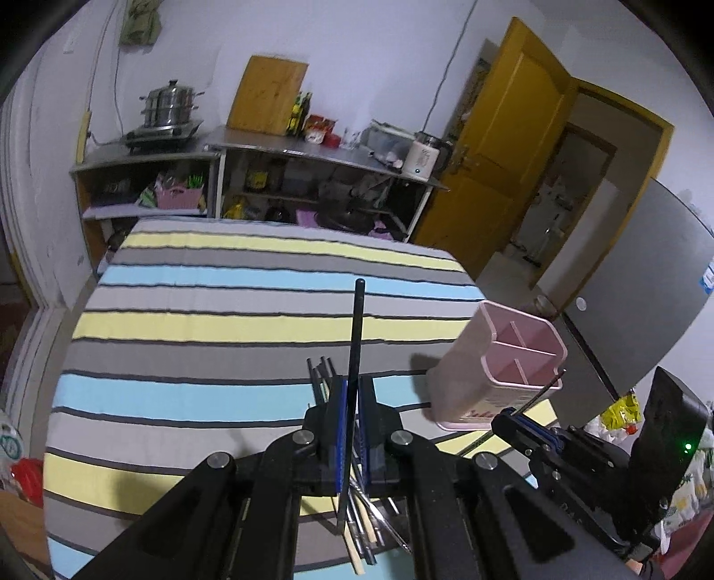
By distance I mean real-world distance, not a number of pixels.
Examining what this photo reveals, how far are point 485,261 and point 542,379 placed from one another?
1.96m

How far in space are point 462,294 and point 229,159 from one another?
1.19 meters

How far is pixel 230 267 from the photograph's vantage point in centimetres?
40.4

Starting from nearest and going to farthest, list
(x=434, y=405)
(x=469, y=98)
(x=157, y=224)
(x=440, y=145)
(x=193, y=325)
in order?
1. (x=193, y=325)
2. (x=434, y=405)
3. (x=157, y=224)
4. (x=440, y=145)
5. (x=469, y=98)

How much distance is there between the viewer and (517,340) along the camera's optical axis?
0.30 metres

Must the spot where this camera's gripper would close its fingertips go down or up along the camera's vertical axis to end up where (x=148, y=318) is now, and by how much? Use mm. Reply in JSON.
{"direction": "up", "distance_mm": 26}

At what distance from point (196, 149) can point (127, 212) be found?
42.8 centimetres

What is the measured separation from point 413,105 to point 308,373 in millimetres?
1690

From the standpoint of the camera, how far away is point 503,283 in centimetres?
246.0

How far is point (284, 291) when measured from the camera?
0.41 m

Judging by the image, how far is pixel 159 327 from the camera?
0.938ft

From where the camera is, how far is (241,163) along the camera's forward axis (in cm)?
117.2

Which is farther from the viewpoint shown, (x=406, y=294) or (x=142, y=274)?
(x=406, y=294)

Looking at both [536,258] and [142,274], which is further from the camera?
[536,258]

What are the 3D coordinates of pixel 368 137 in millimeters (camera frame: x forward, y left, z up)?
(1328, -85, 991)

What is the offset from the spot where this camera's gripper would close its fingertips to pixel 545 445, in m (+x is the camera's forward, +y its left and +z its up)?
(0.006, -0.130, -0.056)

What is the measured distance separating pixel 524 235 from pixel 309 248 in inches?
145.06

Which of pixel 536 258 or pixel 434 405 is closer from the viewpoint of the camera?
pixel 434 405

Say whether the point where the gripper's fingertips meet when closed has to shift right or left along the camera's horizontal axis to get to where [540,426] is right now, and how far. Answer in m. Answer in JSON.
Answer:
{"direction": "right", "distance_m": 0.141}

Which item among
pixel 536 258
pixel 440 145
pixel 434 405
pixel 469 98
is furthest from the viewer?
pixel 536 258

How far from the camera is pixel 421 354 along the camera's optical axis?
1.313ft

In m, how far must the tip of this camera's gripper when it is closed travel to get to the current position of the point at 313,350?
0.22

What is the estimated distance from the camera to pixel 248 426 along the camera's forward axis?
25.1 centimetres

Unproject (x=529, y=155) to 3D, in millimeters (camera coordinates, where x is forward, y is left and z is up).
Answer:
(1328, -1175, 1041)

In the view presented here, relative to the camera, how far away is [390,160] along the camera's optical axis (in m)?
1.28

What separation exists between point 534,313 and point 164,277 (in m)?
2.79

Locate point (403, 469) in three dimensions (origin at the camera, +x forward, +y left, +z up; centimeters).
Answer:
(7.0, -1.4, -4.6)
